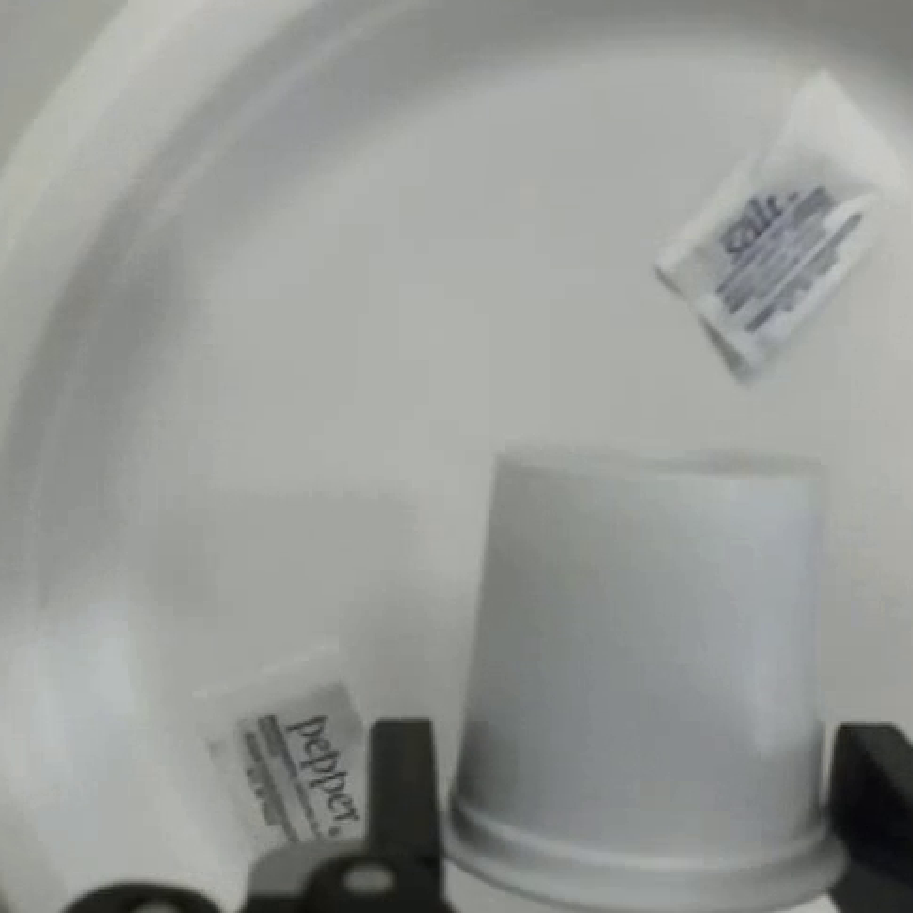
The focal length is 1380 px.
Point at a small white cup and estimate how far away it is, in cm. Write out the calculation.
Location: (640, 727)
Edge pixels: (472, 678), (816, 689)
Size in the image = √((816 - 472)² + (689 - 678)²) = 344 px
True size ≈ 4.1 cm
Depth = focal length · true size / size in the image = 1380 · 4.1 / 344 = 16.4 cm
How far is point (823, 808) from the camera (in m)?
0.168
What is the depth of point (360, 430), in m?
0.214
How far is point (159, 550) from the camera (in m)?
0.214
